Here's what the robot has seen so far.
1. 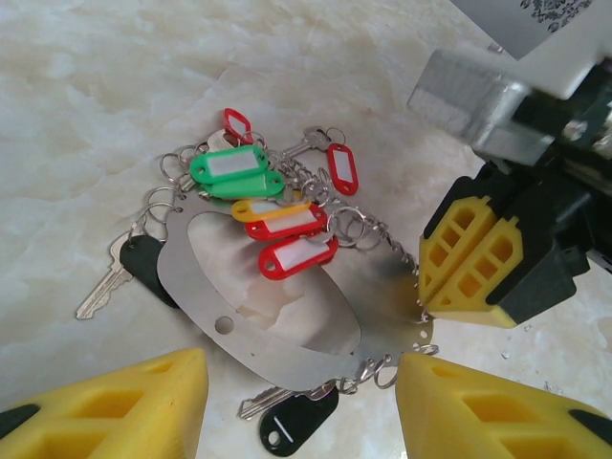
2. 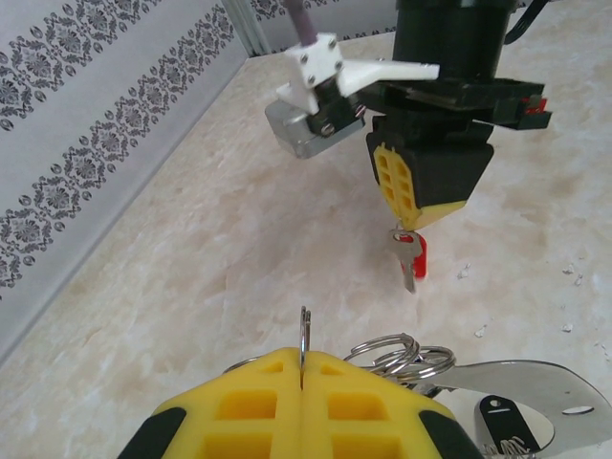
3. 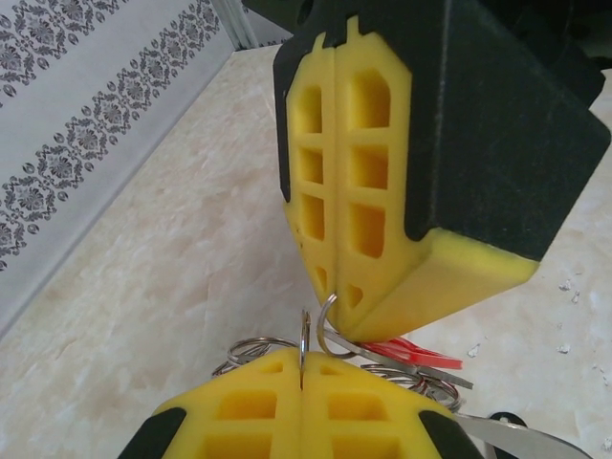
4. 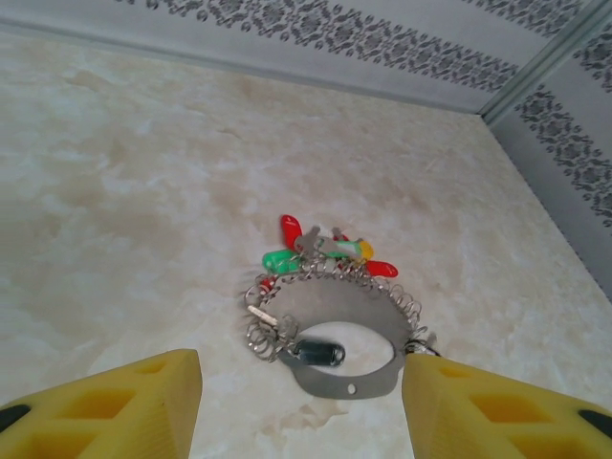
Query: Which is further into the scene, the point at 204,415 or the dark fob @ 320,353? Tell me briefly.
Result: That would be the dark fob @ 320,353.
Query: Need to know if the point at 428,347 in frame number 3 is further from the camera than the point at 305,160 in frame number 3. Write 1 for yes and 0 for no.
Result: 1
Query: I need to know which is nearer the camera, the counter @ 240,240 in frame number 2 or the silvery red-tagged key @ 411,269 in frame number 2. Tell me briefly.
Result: The silvery red-tagged key is in front.
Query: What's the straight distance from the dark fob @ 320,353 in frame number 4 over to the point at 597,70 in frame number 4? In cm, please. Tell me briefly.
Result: roughly 75.9 cm
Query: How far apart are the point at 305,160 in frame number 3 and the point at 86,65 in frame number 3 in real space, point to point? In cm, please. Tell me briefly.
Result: Looks like 60.2 cm.
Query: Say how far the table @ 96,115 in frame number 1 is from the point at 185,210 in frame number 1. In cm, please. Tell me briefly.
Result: Estimated: 8.7 cm.
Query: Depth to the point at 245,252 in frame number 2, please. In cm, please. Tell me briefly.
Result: It's 42.0 cm away.
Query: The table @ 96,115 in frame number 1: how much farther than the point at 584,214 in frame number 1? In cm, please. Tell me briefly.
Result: About 8.7 cm.
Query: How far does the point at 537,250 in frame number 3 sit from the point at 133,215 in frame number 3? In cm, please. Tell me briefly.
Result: The distance is about 52.6 cm.
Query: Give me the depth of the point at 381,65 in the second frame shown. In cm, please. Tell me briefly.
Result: The depth is 17.7 cm.
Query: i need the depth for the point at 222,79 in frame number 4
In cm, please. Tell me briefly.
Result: Roughly 49.2 cm.
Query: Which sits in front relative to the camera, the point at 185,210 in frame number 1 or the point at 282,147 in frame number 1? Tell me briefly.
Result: The point at 185,210 in frame number 1 is nearer.
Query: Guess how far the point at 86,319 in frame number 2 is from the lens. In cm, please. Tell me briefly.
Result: 45.1 cm.
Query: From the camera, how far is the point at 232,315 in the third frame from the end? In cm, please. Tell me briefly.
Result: It's 37.2 cm away.
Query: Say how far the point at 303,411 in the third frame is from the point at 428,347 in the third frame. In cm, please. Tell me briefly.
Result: It comes to 23.5 cm.
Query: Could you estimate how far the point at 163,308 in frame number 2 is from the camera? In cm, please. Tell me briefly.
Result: That's 41.3 cm.
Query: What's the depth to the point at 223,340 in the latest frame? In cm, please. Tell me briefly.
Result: Close to 31.1 cm.
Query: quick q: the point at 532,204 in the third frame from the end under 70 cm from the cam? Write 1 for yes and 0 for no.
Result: 1
